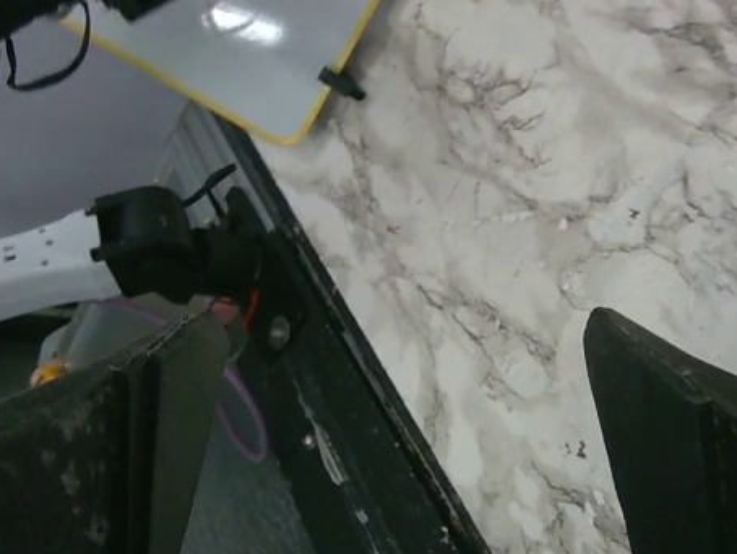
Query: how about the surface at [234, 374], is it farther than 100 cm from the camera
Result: Nope
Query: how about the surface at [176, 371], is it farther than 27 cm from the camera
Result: Nope
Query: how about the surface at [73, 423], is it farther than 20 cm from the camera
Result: Nope
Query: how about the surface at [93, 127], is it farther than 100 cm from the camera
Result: Nope
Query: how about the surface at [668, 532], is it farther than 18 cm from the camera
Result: Nope
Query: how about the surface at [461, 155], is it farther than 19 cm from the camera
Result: Yep
